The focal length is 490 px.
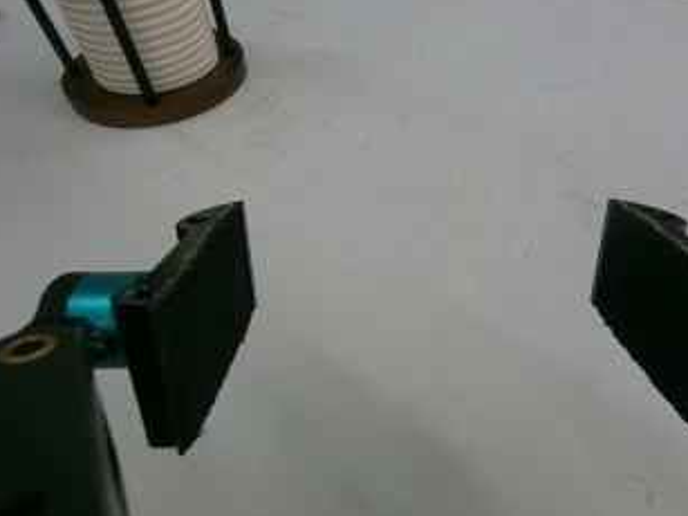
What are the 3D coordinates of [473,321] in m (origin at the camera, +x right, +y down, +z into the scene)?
(0.049, 0.024, 0.180)

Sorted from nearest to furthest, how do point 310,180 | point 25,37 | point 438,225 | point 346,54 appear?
point 438,225 → point 310,180 → point 346,54 → point 25,37

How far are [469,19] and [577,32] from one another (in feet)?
0.254

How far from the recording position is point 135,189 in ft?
0.805

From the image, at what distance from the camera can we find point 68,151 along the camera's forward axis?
27.1 centimetres

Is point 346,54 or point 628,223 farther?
point 346,54

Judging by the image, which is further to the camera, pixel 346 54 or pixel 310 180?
pixel 346 54

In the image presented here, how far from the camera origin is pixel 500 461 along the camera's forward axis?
146 millimetres

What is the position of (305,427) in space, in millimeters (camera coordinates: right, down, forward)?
(-12, 55, 159)

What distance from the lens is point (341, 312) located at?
18.7 centimetres

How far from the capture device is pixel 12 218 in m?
0.238

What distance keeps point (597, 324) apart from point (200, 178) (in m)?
0.192

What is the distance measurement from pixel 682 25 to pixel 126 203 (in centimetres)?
38.5

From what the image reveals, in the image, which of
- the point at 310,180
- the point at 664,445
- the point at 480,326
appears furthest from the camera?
the point at 310,180

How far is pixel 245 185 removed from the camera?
0.795ft

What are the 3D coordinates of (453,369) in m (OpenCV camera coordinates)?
(0.038, 0.039, 0.168)

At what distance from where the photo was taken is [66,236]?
0.746ft

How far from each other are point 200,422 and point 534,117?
0.806 ft

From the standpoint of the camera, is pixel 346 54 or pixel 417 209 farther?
pixel 346 54

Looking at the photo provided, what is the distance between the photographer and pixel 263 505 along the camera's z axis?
0.144 m

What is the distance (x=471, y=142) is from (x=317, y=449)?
0.175m

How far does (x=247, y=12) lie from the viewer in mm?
380

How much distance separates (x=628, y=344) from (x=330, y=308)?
0.113 metres
